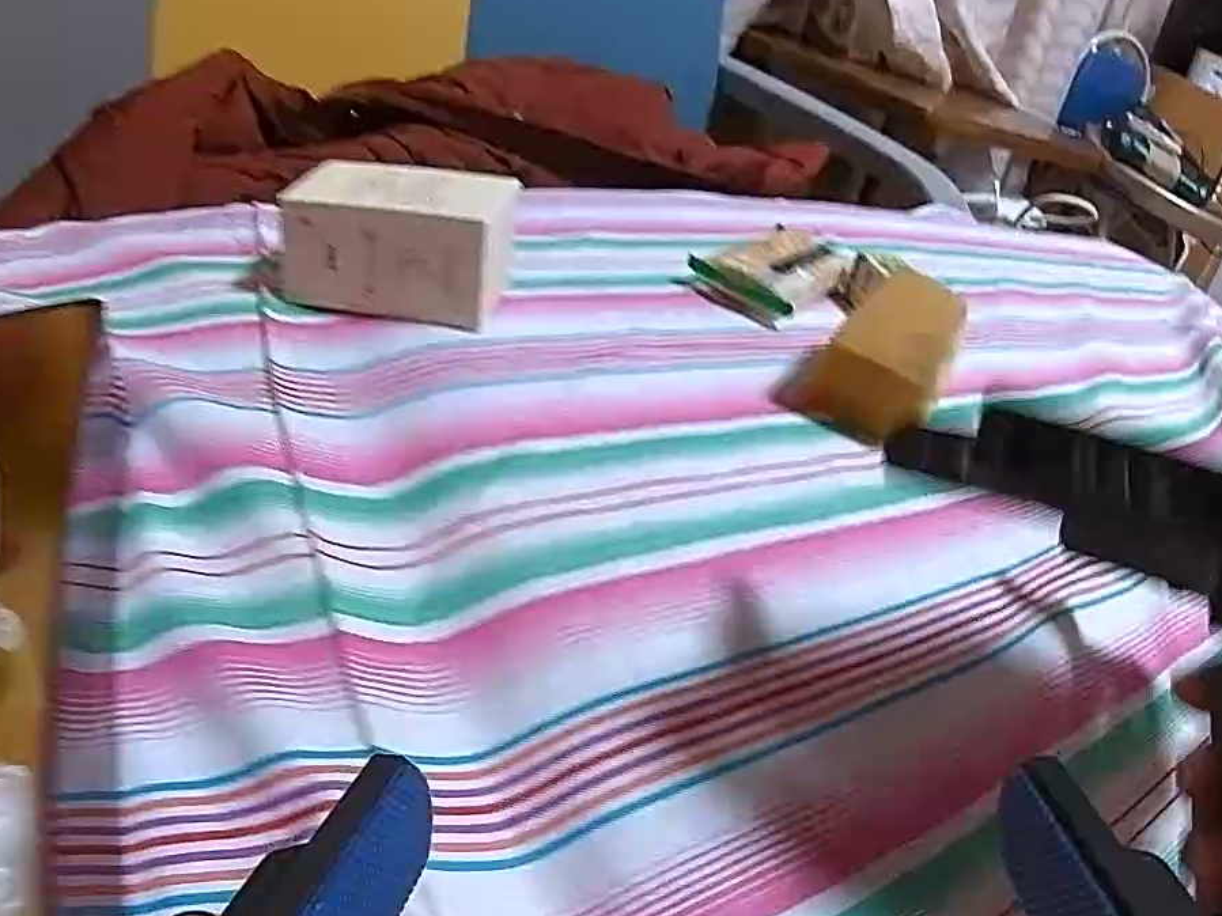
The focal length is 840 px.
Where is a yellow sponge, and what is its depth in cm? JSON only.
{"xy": [880, 363], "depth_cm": 33.5}
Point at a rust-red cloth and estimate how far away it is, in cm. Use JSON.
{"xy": [407, 118], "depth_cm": 53.6}
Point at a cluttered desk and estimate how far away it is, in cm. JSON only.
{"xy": [1138, 125], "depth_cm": 166.2}
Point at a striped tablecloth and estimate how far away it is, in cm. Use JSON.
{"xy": [597, 614], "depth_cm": 23.6}
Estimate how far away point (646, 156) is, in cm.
62.0
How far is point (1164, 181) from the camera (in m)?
1.601
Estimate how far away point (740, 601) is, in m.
0.254
